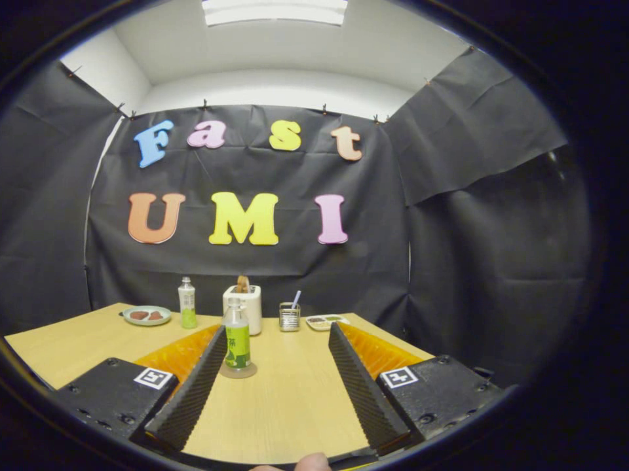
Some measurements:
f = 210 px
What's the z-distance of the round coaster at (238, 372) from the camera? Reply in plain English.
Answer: The camera's distance to the round coaster at (238, 372) comes out to 36.5 cm.
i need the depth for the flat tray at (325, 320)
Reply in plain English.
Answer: Seen from the camera, the flat tray at (325, 320) lies at a depth of 75.9 cm.
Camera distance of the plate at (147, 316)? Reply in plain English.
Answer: From the viewpoint of this photo, the plate at (147, 316) is 55.8 cm away.
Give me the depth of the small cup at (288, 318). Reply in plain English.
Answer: Judging by eye, the small cup at (288, 318) is 69.0 cm from the camera.
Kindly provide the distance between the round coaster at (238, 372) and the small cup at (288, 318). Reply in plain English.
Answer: A string stretched from the round coaster at (238, 372) to the small cup at (288, 318) would measure 33.5 cm.
